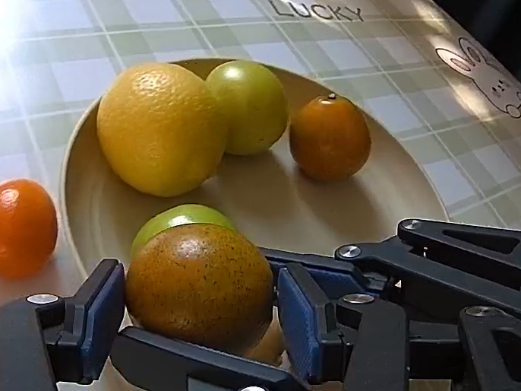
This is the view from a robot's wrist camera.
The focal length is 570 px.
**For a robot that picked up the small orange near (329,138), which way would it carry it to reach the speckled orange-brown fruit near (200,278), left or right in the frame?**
Left

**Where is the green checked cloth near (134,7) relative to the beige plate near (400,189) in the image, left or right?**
Left

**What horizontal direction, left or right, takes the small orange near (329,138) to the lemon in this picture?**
Left

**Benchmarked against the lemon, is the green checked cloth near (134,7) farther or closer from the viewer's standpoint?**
Farther

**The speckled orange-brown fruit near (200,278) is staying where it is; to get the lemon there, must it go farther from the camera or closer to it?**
Closer

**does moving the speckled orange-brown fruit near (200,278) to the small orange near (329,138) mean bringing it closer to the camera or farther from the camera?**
Farther

